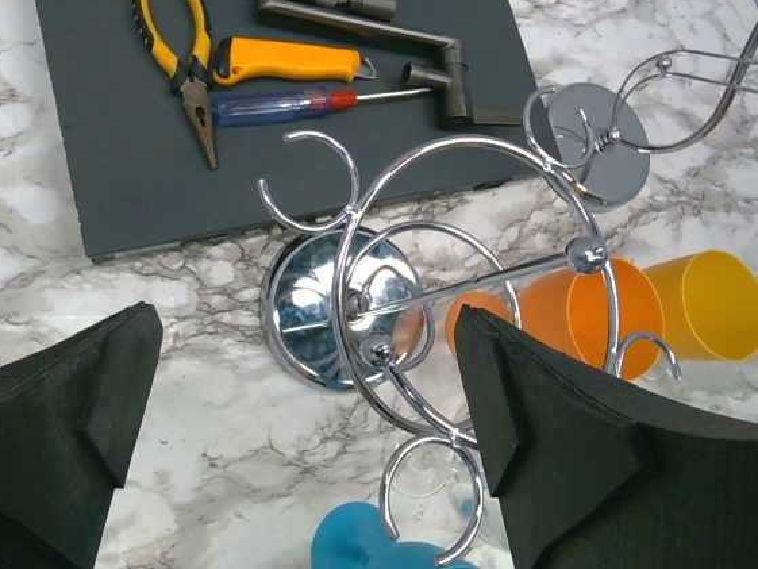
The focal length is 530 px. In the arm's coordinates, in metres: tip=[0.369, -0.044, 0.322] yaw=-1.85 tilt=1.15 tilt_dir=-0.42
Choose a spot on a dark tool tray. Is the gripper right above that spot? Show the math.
Dark tool tray: at (146, 193)
Going straight down, the gripper lands at: (210, 365)
Gap right in the picture ≈ -0.059 m
Gap up in the picture ≈ 0.123 m
Picture right, in the arm's axes = (cos(yaw), sin(yaw)) = (cos(-1.85), sin(-1.85)) = (-0.276, -0.961)
Picture up, in the arm's axes = (-sin(yaw), cos(yaw)) = (0.961, -0.276)
Move = gap right × picture right + gap up × picture up = -0.059 × (-0.276, -0.961) + 0.123 × (0.961, -0.276) = (0.134, 0.023) m
New position = tip + move = (0.369, -0.044) + (0.134, 0.023) = (0.503, -0.021) m
Distance to move = √(0.134² + 0.023²) = 0.136 m
Lined up (within 0.02 m)? 0.136 ≥ 0.02, so no
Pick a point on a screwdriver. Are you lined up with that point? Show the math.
Screwdriver: at (239, 110)
Going straight down, the gripper lands at: (210, 365)
Gap right in the picture ≈ 0.006 m
Gap up in the picture ≈ 0.194 m
Picture right, in the arm's axes = (cos(yaw), sin(yaw)) = (cos(-1.85), sin(-1.85)) = (-0.276, -0.961)
Picture up, in the arm's axes = (-sin(yaw), cos(yaw)) = (0.961, -0.276)
Move = gap right × picture right + gap up × picture up = 0.006 × (-0.276, -0.961) + 0.194 × (0.961, -0.276) = (0.185, -0.059) m
New position = tip + move = (0.369, -0.044) + (0.185, -0.059) = (0.554, -0.103) m
Distance to move = √(0.185² + (-0.059)²) = 0.194 m
Lined up (within 0.02 m)? 0.194 ≥ 0.02, so no
